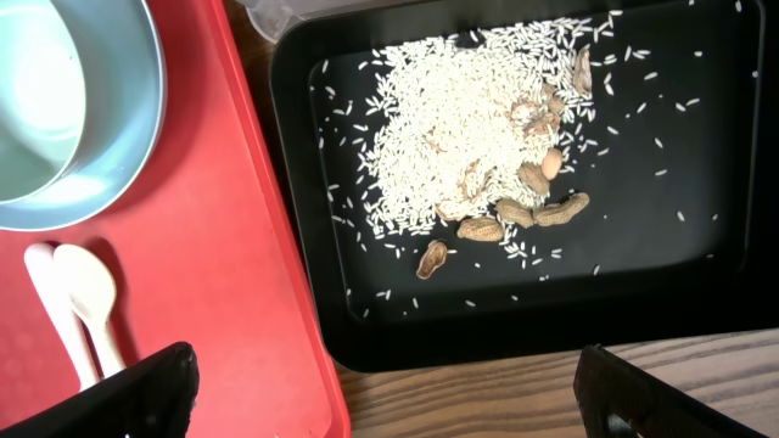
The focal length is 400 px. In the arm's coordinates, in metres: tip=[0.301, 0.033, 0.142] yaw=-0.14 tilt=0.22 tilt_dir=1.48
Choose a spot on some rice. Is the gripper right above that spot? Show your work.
Rice: at (450, 134)
Going straight down, the gripper lands at: (389, 224)
Gap right in the image ≈ 0.034 m
Gap up in the image ≈ 0.054 m
Image right, in the arm's axes = (cos(yaw), sin(yaw)) = (cos(-0.14), sin(-0.14)) = (0.990, -0.140)
Image up, in the arm's axes = (-sin(yaw), cos(yaw)) = (0.140, 0.990)
Move = gap right * image right + gap up * image up = 0.034 * (0.990, -0.140) + 0.054 * (0.140, 0.990) = (0.041, 0.049) m
Goal = tip + move = (0.301, 0.033) + (0.041, 0.049) = (0.342, 0.082) m
Distance to move = sqrt(0.041^2 + 0.049^2) = 0.064 m
Lined up (within 0.02 m)? 0.064 >= 0.02, so no
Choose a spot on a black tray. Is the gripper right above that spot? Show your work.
Black tray: at (705, 243)
Going straight down, the gripper lands at: (389, 224)
Gap right in the image ≈ 0.190 m
Gap up in the image ≈ -0.009 m
Image right, in the arm's axes = (cos(yaw), sin(yaw)) = (cos(-0.14), sin(-0.14)) = (0.990, -0.140)
Image up, in the arm's axes = (-sin(yaw), cos(yaw)) = (0.140, 0.990)
Move = gap right * image right + gap up * image up = 0.190 * (0.990, -0.140) + (-0.009) * (0.140, 0.990) = (0.187, -0.036) m
Goal = tip + move = (0.301, 0.033) + (0.187, -0.036) = (0.488, -0.003) m
Distance to move = sqrt(0.187^2 + (-0.036)^2) = 0.190 m
Lined up (within 0.02 m)? 0.190 >= 0.02, so no
